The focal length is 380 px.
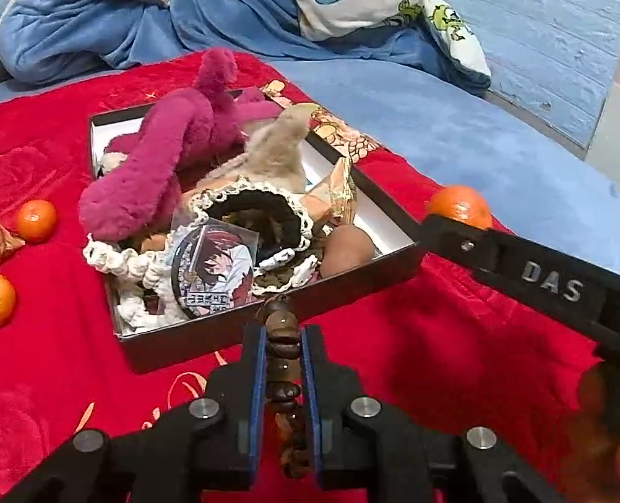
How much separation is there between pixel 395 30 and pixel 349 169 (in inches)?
29.53

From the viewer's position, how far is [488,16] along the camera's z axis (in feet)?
2.529

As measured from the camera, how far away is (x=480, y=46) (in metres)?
0.803

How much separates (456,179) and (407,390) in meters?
0.299

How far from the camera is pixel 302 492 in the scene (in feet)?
0.524

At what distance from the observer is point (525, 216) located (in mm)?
381

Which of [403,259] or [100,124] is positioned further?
[100,124]

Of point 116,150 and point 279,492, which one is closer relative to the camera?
point 279,492

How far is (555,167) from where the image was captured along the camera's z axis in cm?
50.2

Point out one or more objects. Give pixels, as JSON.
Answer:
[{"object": "brown bead string", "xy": [284, 367]}]

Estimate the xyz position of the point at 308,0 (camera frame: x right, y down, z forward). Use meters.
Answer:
(0.007, -0.570, 0.728)

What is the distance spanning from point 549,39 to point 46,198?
101.4cm

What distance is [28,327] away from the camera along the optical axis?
0.652 ft

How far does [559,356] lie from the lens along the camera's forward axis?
0.742ft

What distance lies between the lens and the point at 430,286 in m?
0.271

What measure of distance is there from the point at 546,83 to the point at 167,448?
98.9 cm

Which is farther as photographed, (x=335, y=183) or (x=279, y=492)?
(x=335, y=183)

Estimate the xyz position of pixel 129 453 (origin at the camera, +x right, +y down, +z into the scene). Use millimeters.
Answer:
(-36, 42, 64)
